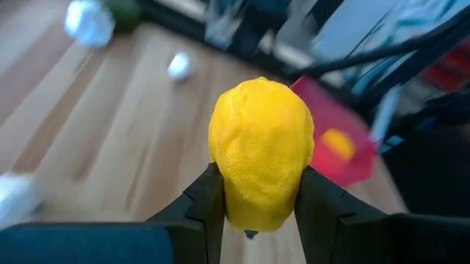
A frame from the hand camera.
**How far back from the lens is the lemon @ x=261, y=123 (inches)? Round it. Number only.**
3

**Does the lemon @ x=261, y=123 have a width larger than 3 inches? Yes or no?**
No

